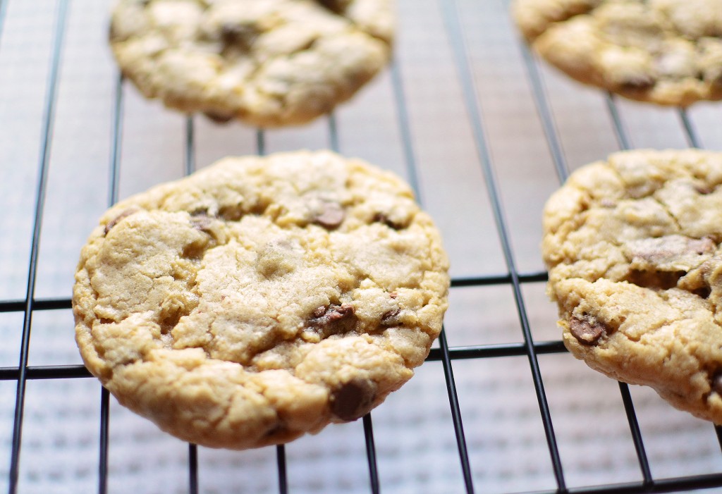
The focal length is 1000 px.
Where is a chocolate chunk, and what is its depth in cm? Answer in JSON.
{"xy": [333, 319], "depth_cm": 20.6}
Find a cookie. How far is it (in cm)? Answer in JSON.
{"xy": [261, 296], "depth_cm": 20.8}
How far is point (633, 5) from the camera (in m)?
0.27
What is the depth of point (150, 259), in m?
0.21
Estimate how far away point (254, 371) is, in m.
0.20
